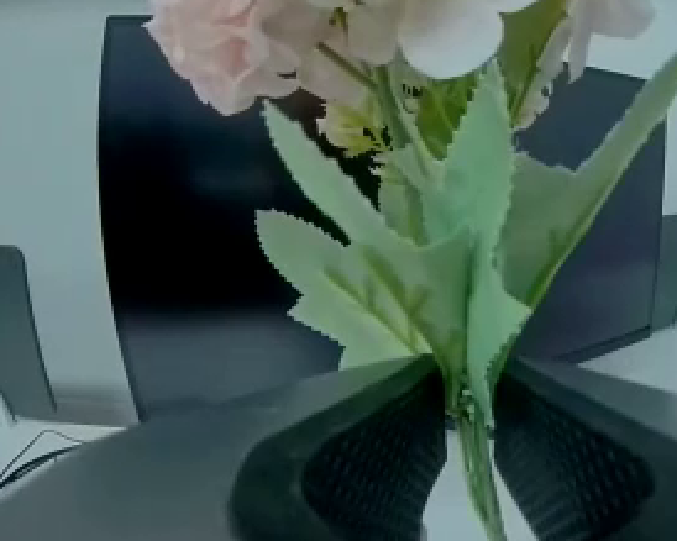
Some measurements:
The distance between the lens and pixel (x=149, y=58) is 8.9 inches.
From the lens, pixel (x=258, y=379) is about 12.6 inches away.
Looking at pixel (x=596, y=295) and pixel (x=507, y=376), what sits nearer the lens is pixel (x=507, y=376).
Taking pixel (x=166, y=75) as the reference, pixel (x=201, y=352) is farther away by 2.9 inches.
